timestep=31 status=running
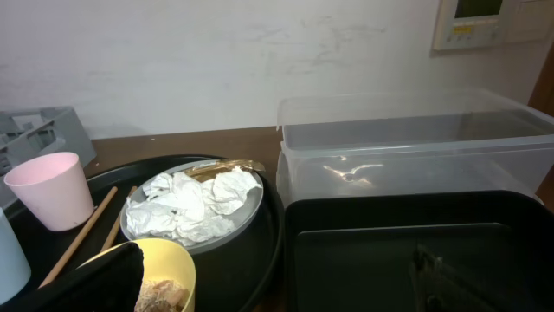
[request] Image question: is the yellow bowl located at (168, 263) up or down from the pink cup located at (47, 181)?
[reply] down
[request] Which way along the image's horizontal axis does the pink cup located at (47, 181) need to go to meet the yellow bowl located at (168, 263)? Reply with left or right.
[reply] right
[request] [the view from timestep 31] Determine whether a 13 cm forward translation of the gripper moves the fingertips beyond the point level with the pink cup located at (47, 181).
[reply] no
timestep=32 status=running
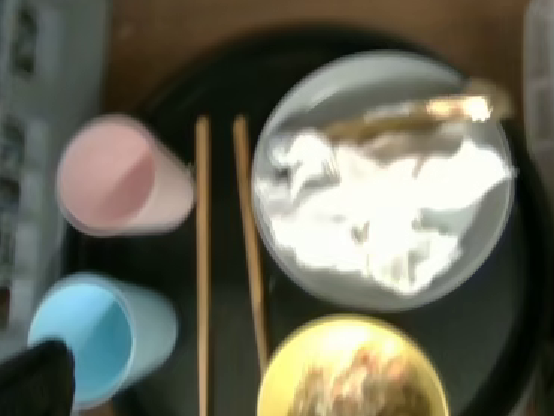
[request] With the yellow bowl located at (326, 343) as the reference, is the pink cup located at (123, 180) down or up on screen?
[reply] up
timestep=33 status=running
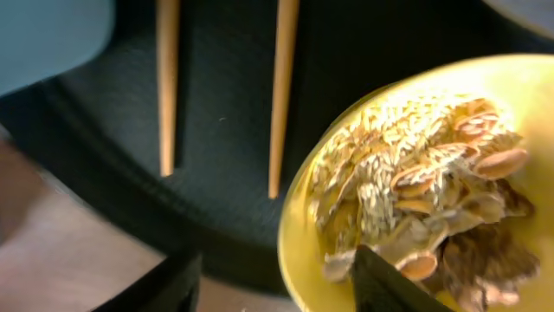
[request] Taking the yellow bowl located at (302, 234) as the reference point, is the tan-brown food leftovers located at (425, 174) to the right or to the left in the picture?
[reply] right
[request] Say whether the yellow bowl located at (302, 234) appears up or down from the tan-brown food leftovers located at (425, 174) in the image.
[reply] down
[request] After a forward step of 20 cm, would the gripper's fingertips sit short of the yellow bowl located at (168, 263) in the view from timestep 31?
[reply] no
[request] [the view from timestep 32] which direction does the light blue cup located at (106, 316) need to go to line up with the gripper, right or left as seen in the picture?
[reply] right
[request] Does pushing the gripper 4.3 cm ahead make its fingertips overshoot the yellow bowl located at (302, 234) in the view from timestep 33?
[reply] yes
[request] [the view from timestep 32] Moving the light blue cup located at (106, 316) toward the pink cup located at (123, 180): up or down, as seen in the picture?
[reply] up
